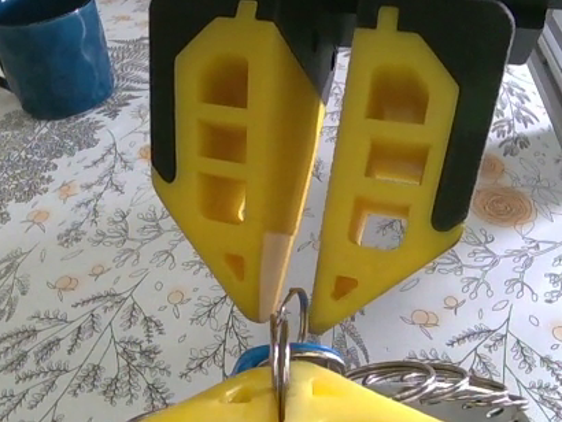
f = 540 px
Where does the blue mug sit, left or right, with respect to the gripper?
For the blue mug, it's left.
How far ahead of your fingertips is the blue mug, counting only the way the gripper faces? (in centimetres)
33.8 cm along the approach axis.
